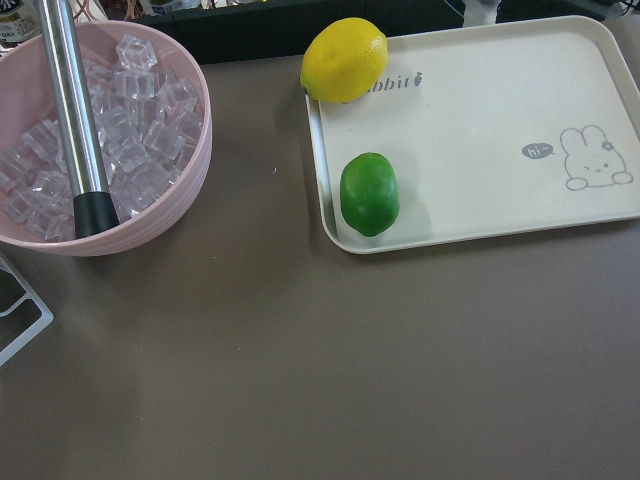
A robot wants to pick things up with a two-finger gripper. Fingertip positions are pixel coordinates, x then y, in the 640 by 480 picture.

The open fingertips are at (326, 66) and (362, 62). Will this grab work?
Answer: No

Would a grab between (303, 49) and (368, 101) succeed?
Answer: Yes

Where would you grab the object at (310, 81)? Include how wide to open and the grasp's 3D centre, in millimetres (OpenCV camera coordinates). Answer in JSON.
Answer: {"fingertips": [[296, 68], [393, 59]], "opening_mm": 90, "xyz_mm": [22, -165, 431]}

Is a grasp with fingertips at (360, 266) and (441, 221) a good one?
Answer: No

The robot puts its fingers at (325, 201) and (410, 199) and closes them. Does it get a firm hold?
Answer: Yes

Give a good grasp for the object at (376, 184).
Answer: [[327, 202], [407, 198]]

